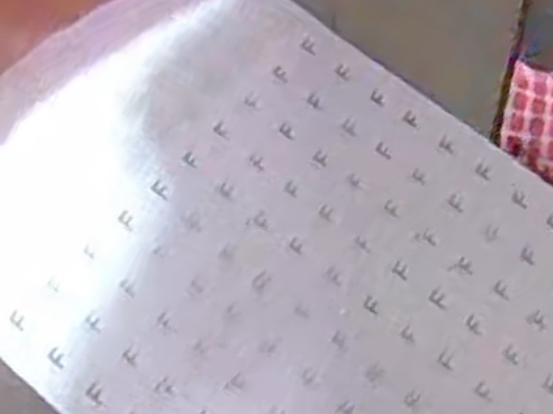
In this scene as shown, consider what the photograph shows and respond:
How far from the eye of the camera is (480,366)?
9.89 inches

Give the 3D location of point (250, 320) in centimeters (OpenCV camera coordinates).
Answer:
(-0.6, 2.8, 25.2)

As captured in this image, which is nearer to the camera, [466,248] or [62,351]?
[62,351]

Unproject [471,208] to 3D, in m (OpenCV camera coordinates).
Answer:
(0.050, 0.000, 0.265)

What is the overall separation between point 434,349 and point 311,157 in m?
0.059

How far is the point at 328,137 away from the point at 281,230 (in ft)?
0.093

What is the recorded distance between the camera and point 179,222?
258 mm

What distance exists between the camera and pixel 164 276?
25.2 cm

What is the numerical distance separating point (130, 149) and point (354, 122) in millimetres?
59

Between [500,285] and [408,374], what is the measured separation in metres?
0.033

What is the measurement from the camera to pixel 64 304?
0.241m

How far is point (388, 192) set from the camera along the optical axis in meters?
0.267

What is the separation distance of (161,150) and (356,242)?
0.176 ft

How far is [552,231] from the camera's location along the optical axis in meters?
0.263

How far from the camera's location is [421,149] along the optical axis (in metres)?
0.271

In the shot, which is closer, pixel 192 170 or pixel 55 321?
pixel 55 321

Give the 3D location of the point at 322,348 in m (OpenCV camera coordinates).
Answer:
(0.011, 0.034, 0.252)

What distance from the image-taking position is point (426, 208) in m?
0.266

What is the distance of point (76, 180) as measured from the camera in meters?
0.252

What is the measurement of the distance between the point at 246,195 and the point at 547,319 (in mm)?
82
